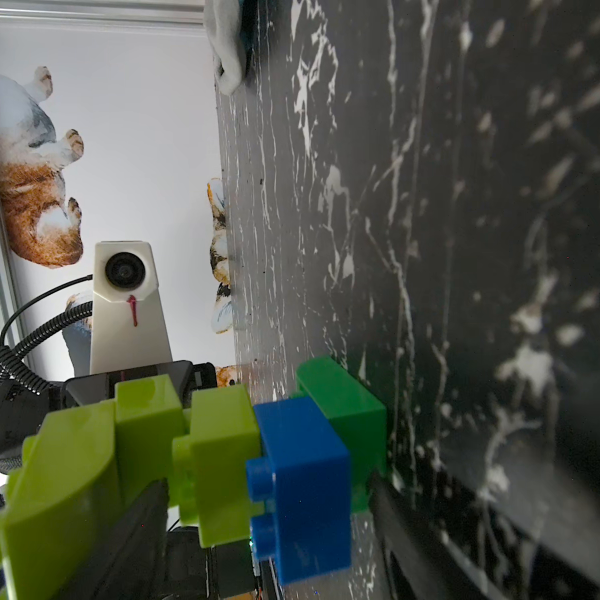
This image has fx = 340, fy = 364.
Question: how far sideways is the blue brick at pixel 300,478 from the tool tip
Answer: 0.6 cm to the right to line up with the blue brick at pixel 300,478.

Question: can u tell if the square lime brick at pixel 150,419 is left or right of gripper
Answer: From what I can see, left.

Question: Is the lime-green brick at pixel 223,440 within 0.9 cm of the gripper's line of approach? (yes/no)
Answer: no

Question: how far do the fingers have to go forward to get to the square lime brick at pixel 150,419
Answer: Approximately 1.0 cm.

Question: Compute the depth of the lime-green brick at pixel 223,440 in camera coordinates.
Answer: Looks like 9.1 cm.

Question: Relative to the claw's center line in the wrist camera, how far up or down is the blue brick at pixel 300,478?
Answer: 1.8 cm up in the wrist view.

